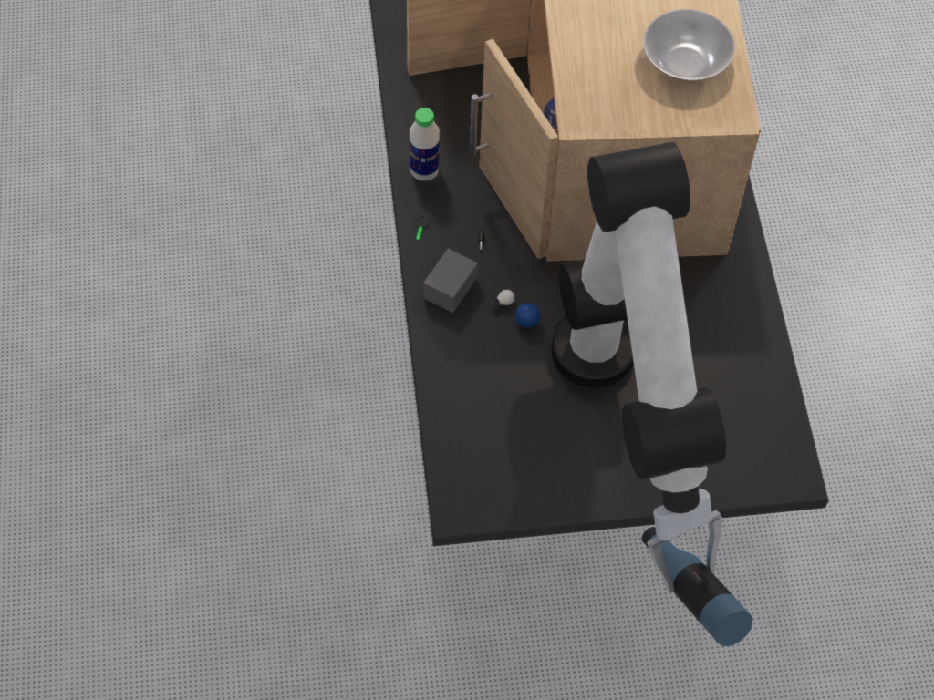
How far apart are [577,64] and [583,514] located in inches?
27.42

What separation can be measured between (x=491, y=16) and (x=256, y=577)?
114.8cm

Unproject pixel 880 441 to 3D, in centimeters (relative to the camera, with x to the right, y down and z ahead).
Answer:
(83.1, 18.4, 356.7)

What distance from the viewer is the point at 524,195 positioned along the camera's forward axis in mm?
2891

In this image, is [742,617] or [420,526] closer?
[742,617]

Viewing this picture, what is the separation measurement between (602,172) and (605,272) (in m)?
0.260

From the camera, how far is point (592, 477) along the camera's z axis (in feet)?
9.042

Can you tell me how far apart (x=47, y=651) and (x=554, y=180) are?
4.393ft

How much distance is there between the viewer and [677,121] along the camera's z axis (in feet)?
8.861

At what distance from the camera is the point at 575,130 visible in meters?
2.688

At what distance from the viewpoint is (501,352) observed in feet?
9.409

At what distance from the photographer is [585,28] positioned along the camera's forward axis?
2791 mm

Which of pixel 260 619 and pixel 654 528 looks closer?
pixel 654 528

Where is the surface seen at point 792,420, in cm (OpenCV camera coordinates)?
(51.5, 11.2, 281.5)

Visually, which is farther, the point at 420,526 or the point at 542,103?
the point at 420,526

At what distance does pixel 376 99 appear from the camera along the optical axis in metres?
3.985

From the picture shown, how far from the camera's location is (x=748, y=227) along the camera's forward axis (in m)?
3.004
